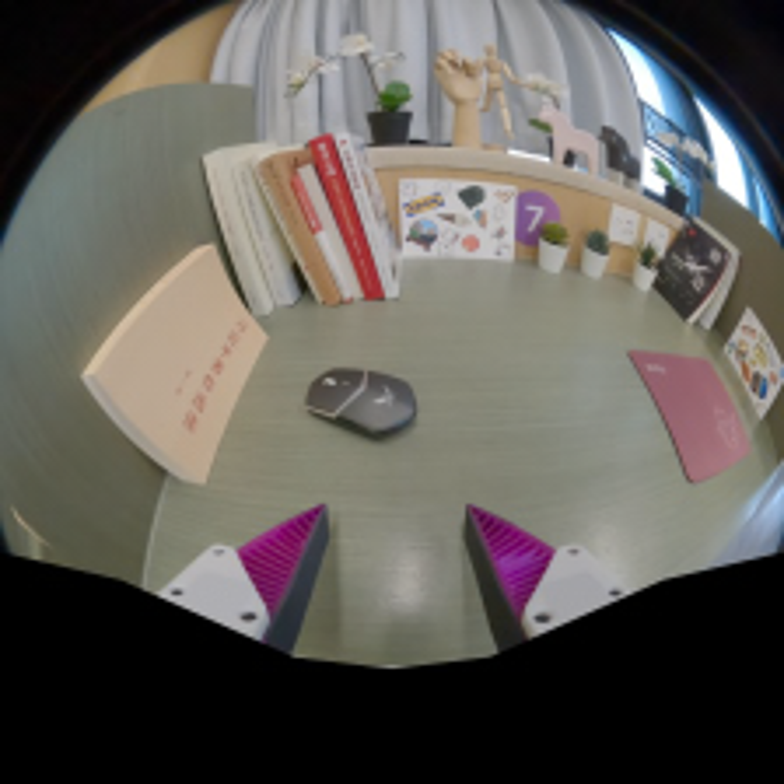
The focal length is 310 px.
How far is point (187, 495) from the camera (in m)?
0.23
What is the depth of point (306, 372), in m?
0.33
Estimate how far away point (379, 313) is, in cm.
40.1
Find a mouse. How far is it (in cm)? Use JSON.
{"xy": [372, 404], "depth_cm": 25.8}
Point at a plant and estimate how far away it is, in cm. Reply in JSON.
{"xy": [551, 232], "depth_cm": 44.4}
